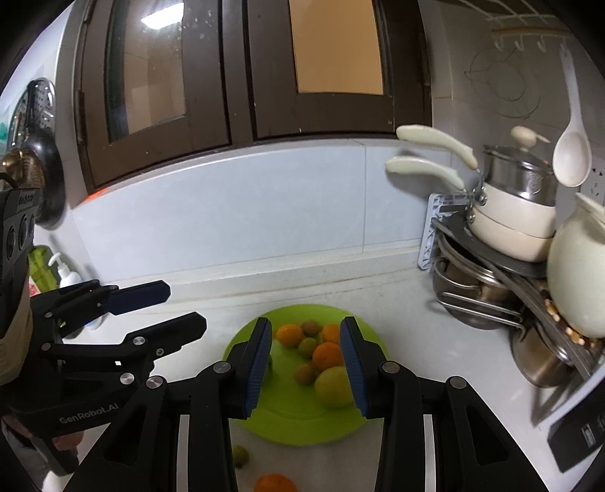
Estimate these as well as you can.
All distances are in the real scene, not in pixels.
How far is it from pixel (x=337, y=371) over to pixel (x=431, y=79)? 54.5 centimetres
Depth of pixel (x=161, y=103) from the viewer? 30.4 centimetres
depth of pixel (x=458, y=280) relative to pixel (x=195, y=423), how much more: 25.4 centimetres
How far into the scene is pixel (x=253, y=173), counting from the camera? 33.7 centimetres
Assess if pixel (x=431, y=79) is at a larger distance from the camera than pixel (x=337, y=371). yes
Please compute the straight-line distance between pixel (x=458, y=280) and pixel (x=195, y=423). 36.6 centimetres
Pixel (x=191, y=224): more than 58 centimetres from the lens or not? no
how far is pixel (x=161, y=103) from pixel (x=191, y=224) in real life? 25.8 centimetres
